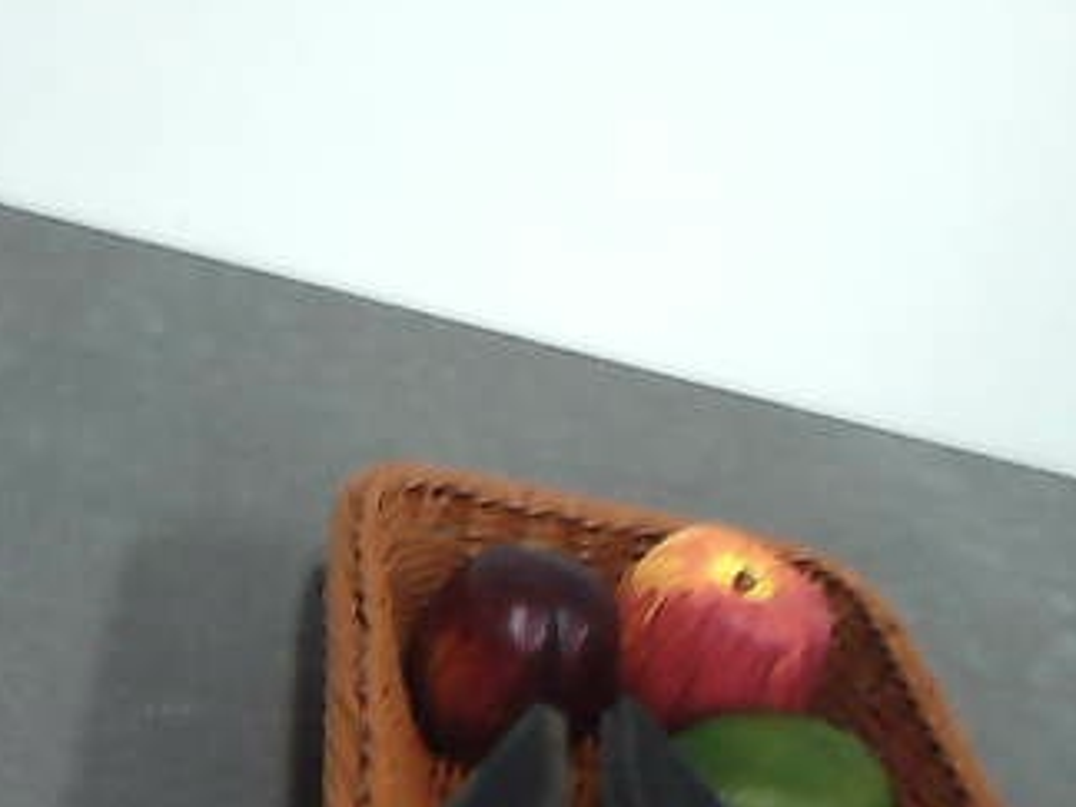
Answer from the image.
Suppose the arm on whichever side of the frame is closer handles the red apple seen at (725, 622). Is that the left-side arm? no
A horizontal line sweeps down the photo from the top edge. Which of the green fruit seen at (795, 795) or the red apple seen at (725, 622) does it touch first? the red apple
